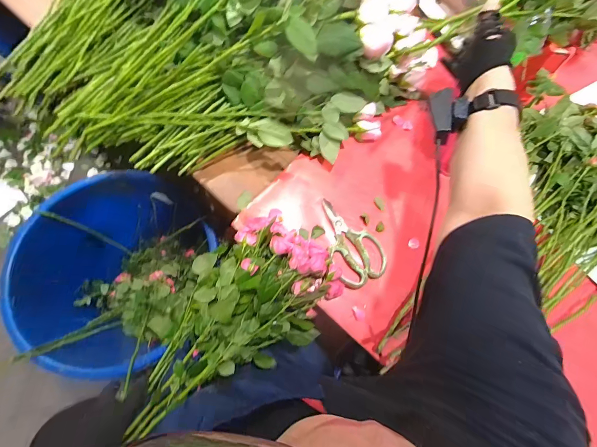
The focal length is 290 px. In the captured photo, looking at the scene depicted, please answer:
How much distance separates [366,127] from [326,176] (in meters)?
0.133

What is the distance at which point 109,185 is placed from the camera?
0.846 metres

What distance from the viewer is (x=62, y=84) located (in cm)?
56.1

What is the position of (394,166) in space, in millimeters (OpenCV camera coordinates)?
(185, -110, 573)

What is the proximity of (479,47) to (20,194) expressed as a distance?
1.785m

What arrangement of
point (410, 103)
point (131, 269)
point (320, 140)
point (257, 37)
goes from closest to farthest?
point (257, 37) → point (320, 140) → point (410, 103) → point (131, 269)

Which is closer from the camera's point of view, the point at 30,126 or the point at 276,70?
the point at 276,70

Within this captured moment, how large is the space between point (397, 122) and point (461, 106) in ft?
0.734

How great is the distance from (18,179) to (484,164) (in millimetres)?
1827

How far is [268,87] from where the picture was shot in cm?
48.9

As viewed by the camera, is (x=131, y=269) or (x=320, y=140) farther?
(x=131, y=269)

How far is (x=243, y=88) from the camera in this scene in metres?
0.500

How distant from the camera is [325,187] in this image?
54.7cm

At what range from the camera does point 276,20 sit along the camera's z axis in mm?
449

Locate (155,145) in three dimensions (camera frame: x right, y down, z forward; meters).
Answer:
(-0.247, -0.134, 0.510)

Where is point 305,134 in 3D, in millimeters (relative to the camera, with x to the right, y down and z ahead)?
(14, -164, 547)

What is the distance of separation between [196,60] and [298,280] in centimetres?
39.8

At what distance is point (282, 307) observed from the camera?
0.463 metres

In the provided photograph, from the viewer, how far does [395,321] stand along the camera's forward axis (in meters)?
0.479

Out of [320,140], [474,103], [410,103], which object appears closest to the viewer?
[474,103]

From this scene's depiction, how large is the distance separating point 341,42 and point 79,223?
830mm

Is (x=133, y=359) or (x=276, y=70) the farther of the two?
(x=133, y=359)

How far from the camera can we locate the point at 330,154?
0.527m
